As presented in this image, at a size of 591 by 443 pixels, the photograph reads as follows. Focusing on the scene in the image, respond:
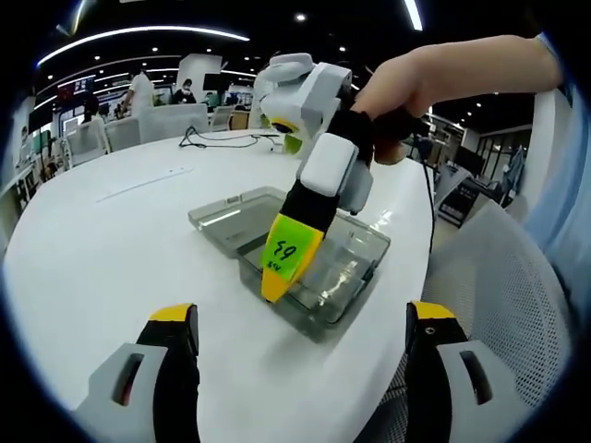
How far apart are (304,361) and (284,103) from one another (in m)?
0.21

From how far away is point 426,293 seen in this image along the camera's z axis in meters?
0.26

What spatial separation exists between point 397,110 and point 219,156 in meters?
0.59

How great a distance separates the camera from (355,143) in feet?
0.38

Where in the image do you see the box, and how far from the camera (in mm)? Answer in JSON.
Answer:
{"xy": [360, 268], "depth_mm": 250}

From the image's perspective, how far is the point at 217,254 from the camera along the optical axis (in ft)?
0.75

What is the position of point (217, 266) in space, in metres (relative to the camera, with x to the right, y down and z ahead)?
(-0.099, 0.055, 0.213)

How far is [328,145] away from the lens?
10.8 centimetres

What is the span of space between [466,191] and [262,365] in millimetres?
3188

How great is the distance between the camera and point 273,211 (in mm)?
293

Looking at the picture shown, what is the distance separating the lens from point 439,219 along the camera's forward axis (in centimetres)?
240.2

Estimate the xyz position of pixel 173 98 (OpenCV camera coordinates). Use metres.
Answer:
(-2.339, -2.246, 2.474)

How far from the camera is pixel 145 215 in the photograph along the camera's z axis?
26.0 centimetres

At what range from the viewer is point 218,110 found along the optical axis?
223.9cm

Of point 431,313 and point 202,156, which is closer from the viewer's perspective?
point 431,313

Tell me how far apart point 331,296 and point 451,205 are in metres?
3.11

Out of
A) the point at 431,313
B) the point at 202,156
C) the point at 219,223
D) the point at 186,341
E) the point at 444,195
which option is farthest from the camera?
the point at 444,195

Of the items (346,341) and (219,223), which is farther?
(219,223)
